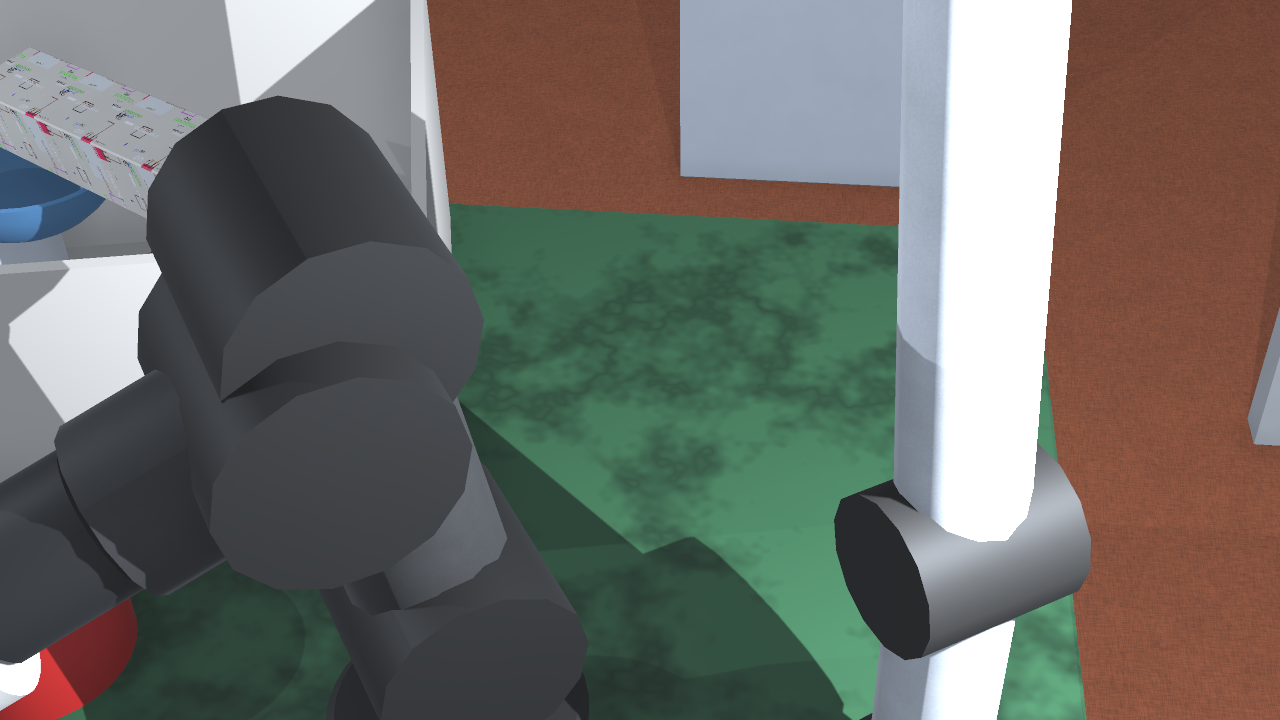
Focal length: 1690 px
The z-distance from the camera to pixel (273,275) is 491 mm.
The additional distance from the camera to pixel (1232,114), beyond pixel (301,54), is 1669 mm.
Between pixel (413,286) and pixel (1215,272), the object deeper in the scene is pixel (1215,272).
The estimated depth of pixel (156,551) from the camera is 527 mm.
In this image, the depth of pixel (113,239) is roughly 1018 mm.
